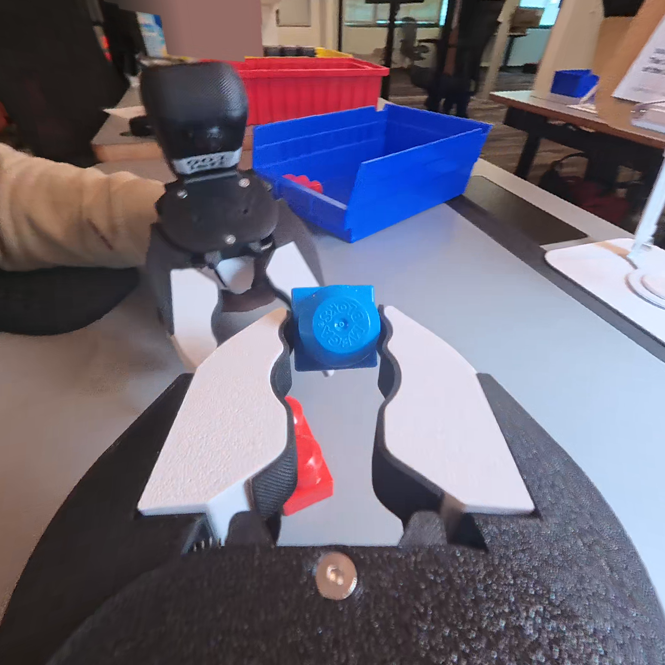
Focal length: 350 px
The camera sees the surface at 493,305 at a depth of 358 mm.
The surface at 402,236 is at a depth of 468 mm.
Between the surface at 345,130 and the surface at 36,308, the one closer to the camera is the surface at 36,308.
